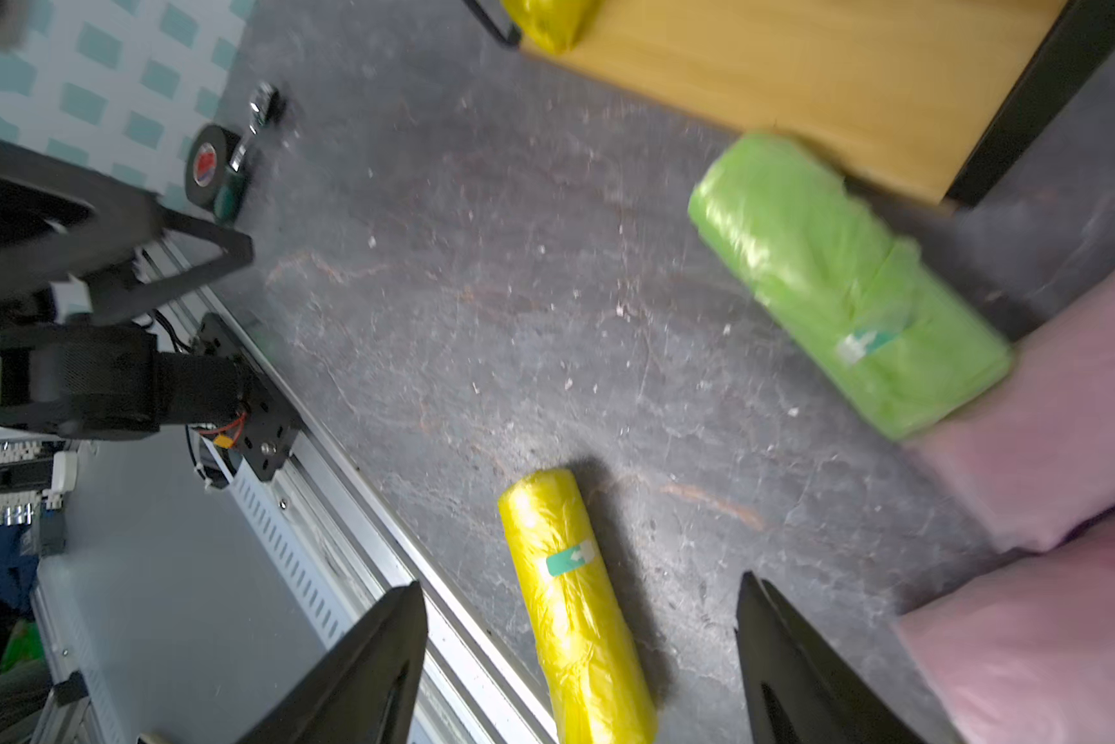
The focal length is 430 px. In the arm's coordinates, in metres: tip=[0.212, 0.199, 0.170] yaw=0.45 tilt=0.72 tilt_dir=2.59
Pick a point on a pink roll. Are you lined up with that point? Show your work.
Pink roll: at (998, 446)
Going straight down, the gripper lands at: (700, 507)
Offset right in the image ≈ 0.114 m
Offset up in the image ≈ 0.035 m
Image right, in the arm's axes = (cos(yaw), sin(yaw)) = (cos(0.45), sin(0.45)) = (0.900, 0.435)
Image up, in the arm's axes = (-sin(yaw), cos(yaw)) = (-0.435, 0.900)
Move = offset right × image right + offset up × image up = 0.114 × (0.900, 0.435) + 0.035 × (-0.435, 0.900) = (0.087, 0.081) m
New position = tip + move = (0.212, 0.199) + (0.087, 0.081) = (0.299, 0.280) m
Length of the move = √(0.087² + 0.081²) = 0.119 m
Lined up (within 0.02 m)? 0.119 ≥ 0.02, so no
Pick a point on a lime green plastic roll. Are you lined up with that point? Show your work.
Lime green plastic roll: at (903, 347)
Going straight down, the gripper lands at: (700, 507)
Offset right in the image ≈ 0.088 m
Offset up in the image ≈ 0.071 m
Image right, in the arm's axes = (cos(yaw), sin(yaw)) = (cos(0.45), sin(0.45)) = (0.900, 0.435)
Image up, in the arm's axes = (-sin(yaw), cos(yaw)) = (-0.435, 0.900)
Move = offset right × image right + offset up × image up = 0.088 × (0.900, 0.435) + 0.071 × (-0.435, 0.900) = (0.048, 0.102) m
New position = tip + move = (0.212, 0.199) + (0.048, 0.102) = (0.260, 0.301) m
Length of the move = √(0.048² + 0.102²) = 0.113 m
Lined up (within 0.02 m)? 0.113 ≥ 0.02, so no
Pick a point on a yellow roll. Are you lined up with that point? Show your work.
Yellow roll: at (586, 648)
Going straight down, the gripper lands at: (700, 507)
Offset right in the image ≈ -0.052 m
Offset up in the image ≈ -0.065 m
Image right, in the arm's axes = (cos(yaw), sin(yaw)) = (cos(0.45), sin(0.45)) = (0.900, 0.435)
Image up, in the arm's axes = (-sin(yaw), cos(yaw)) = (-0.435, 0.900)
Move = offset right × image right + offset up × image up = -0.052 × (0.900, 0.435) + (-0.065) × (-0.435, 0.900) = (-0.019, -0.081) m
New position = tip + move = (0.212, 0.199) + (-0.019, -0.081) = (0.193, 0.118) m
Length of the move = √((-0.019)² + (-0.081)²) = 0.083 m
Lined up (within 0.02 m)? 0.083 ≥ 0.02, so no
